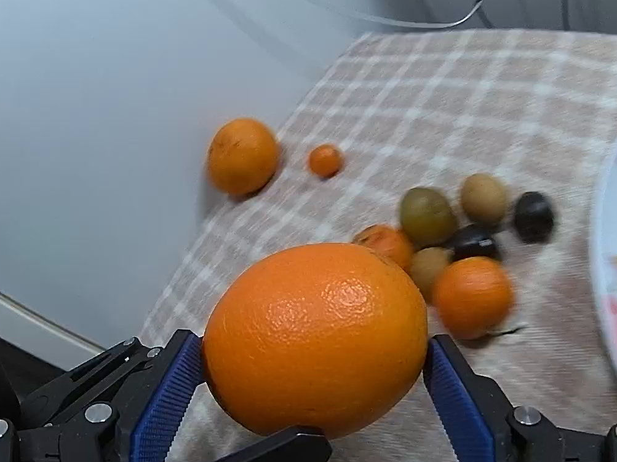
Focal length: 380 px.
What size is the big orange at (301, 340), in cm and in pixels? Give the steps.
Physical span ≈ 6.5 cm
Edge pixels: (203, 340), (426, 340)
Span in pixels = 426 − 203 = 223 px
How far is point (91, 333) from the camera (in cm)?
35.7
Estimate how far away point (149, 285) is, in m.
0.378
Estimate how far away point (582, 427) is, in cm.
10.6
